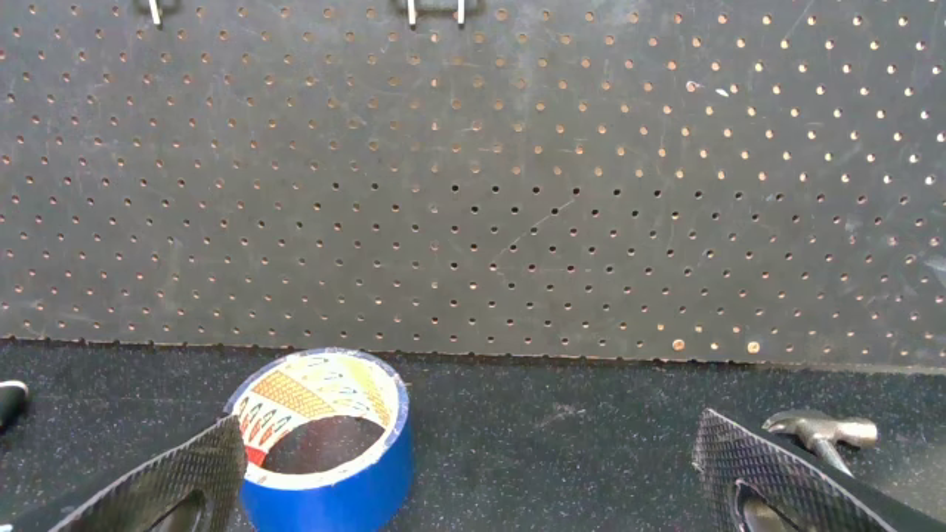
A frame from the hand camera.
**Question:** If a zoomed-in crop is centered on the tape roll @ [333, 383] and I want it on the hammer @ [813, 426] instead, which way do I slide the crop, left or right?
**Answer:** right

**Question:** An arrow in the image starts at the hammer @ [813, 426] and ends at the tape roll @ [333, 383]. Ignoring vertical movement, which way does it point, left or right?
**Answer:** left

